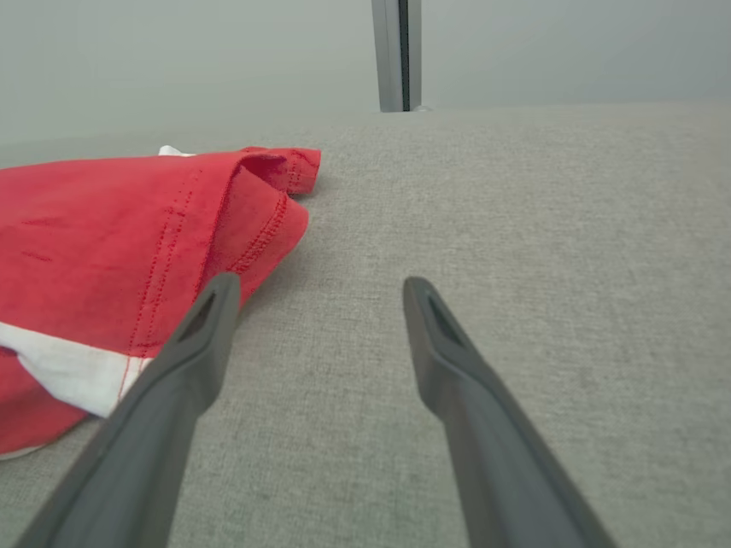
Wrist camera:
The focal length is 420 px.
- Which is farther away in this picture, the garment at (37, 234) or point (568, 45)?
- Point (568, 45)
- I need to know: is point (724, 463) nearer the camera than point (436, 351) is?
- No
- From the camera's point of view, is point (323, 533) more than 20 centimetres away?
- No
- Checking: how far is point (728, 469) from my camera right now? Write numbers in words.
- Thirteen centimetres
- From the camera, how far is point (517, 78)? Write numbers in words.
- Sixty-one centimetres
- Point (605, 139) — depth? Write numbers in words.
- Twenty-nine centimetres
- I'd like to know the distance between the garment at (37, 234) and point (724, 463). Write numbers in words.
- Twenty-five centimetres
